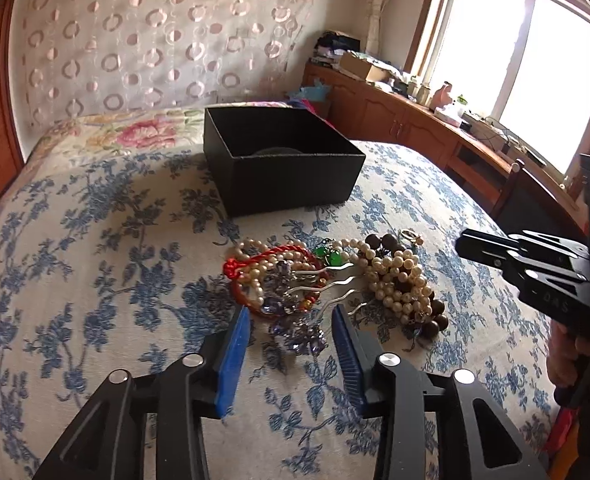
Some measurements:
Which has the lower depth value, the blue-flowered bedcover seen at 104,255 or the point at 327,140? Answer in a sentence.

From the camera's viewpoint, the closer of the blue-flowered bedcover seen at 104,255 and the point at 327,140 is the blue-flowered bedcover seen at 104,255.

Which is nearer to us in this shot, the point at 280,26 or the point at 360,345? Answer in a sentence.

Looking at the point at 280,26 and the point at 360,345, what sits nearer the lens is the point at 360,345.

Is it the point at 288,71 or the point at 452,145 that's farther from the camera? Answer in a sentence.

Between the point at 288,71 and the point at 452,145, the greater distance from the camera belongs to the point at 288,71.

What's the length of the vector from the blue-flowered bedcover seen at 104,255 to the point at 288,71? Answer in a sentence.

Between the blue-flowered bedcover seen at 104,255 and the point at 288,71, the distance is 222.8 centimeters.

